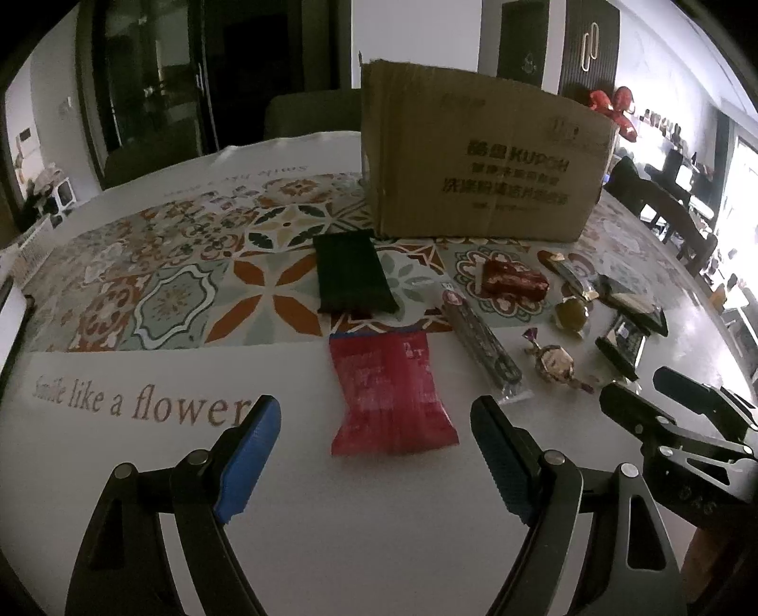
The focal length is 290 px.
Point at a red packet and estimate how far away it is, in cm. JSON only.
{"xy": [389, 389], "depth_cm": 13.1}
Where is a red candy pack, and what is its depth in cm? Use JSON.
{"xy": [512, 280], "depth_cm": 18.9}
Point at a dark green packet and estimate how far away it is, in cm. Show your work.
Location: (351, 275)
Edge pixels: (318, 278), (383, 271)
Apparent size = √((383 − 318)² + (278 − 271)²) = 65 px
Actual size ≈ 4.7 cm
Depth = focal length × actual size / apparent size = 290 × 4.7 / 65 = 21.0 cm
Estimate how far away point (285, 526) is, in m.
0.103
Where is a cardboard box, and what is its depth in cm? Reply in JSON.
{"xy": [479, 157], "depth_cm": 18.7}
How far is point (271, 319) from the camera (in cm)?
18.5
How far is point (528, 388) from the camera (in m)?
0.149
